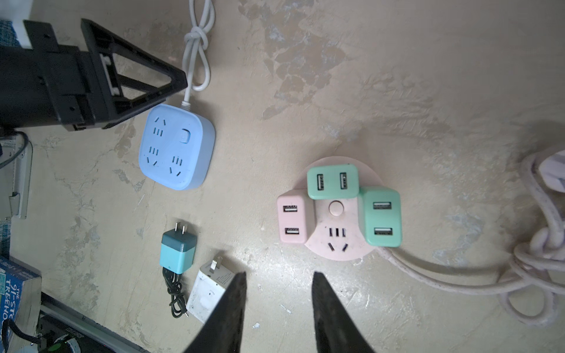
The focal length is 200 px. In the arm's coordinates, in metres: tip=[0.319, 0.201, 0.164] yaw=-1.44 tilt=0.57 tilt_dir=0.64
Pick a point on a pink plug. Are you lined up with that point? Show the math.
Pink plug: at (292, 219)
Where the gripper would land: (307, 242)
Offset right in the image ≈ -0.013 m
Offset up in the image ≈ 0.017 m
Image right, in the arm's axes = (cos(yaw), sin(yaw)) = (cos(-1.44), sin(-1.44)) = (0.130, -0.991)
Image up, in the arm's axes = (-sin(yaw), cos(yaw)) = (0.991, 0.130)
Move = offset right × image right + offset up × image up = -0.013 × (0.130, -0.991) + 0.017 × (0.991, 0.130) = (0.015, 0.015) m
Target = tip + move = (0.319, 0.201) + (0.015, 0.015) = (0.334, 0.216) m
Distance to move = √(0.015² + 0.015²) = 0.021 m
Lined up (within 0.02 m)? 0.021 ≥ 0.02, so no
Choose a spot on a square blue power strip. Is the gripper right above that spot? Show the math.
Square blue power strip: at (177, 147)
Where the gripper would land: (307, 242)
Offset right in the image ≈ -0.178 m
Offset up in the image ≈ 0.088 m
Image right, in the arm's axes = (cos(yaw), sin(yaw)) = (cos(-1.44), sin(-1.44)) = (0.130, -0.991)
Image up, in the arm's axes = (-sin(yaw), cos(yaw)) = (0.991, 0.130)
Move = offset right × image right + offset up × image up = -0.178 × (0.130, -0.991) + 0.088 × (0.991, 0.130) = (0.064, 0.188) m
Target = tip + move = (0.319, 0.201) + (0.064, 0.188) = (0.383, 0.389) m
Distance to move = √(0.064² + 0.188²) = 0.199 m
Lined up (within 0.02 m)? 0.199 ≥ 0.02, so no
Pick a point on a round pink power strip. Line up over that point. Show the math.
Round pink power strip: at (336, 241)
Where the gripper would land: (307, 242)
Offset right in the image ≈ 0.022 m
Offset up in the image ≈ -0.010 m
Image right, in the arm's axes = (cos(yaw), sin(yaw)) = (cos(-1.44), sin(-1.44)) = (0.130, -0.991)
Image up, in the arm's axes = (-sin(yaw), cos(yaw)) = (0.991, 0.130)
Move = offset right × image right + offset up × image up = 0.022 × (0.130, -0.991) + (-0.010) × (0.991, 0.130) = (-0.007, -0.023) m
Target = tip + move = (0.319, 0.201) + (-0.007, -0.023) = (0.312, 0.178) m
Distance to move = √((-0.007)² + (-0.023)²) = 0.024 m
Lined up before moving (within 0.02 m)? 0.024 ≥ 0.02, so no
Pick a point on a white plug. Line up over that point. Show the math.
White plug: at (207, 290)
Where the gripper would land: (307, 242)
Offset right in the image ≈ -0.135 m
Offset up in the image ≈ -0.082 m
Image right, in the arm's axes = (cos(yaw), sin(yaw)) = (cos(-1.44), sin(-1.44)) = (0.130, -0.991)
Image up, in the arm's axes = (-sin(yaw), cos(yaw)) = (0.991, 0.130)
Move = offset right × image right + offset up × image up = -0.135 × (0.130, -0.991) + (-0.082) × (0.991, 0.130) = (-0.099, 0.123) m
Target = tip + move = (0.319, 0.201) + (-0.099, 0.123) = (0.220, 0.324) m
Distance to move = √((-0.099)² + 0.123²) = 0.158 m
Lined up before moving (within 0.02 m)? 0.158 ≥ 0.02, so no
